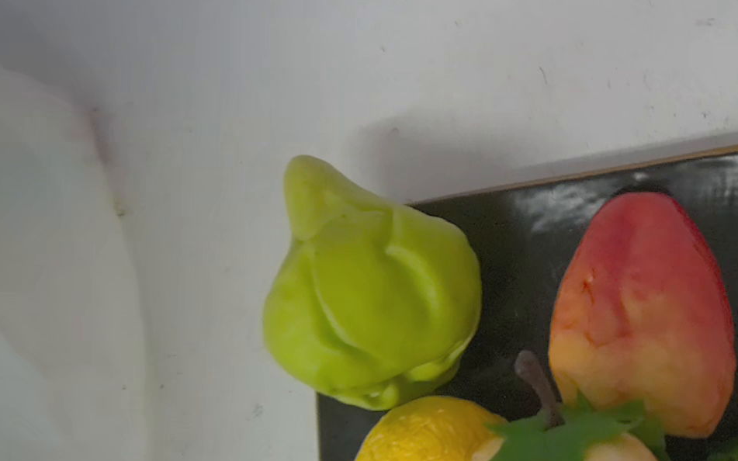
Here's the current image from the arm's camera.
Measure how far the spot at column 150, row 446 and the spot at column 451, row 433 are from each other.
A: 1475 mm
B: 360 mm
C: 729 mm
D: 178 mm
D: 178 mm
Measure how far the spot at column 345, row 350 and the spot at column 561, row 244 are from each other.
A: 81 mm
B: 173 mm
A: 81 mm
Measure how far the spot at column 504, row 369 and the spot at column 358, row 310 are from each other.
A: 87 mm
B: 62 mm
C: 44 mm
B: 62 mm
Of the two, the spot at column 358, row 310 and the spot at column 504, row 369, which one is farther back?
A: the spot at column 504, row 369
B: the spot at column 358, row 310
A: the spot at column 504, row 369
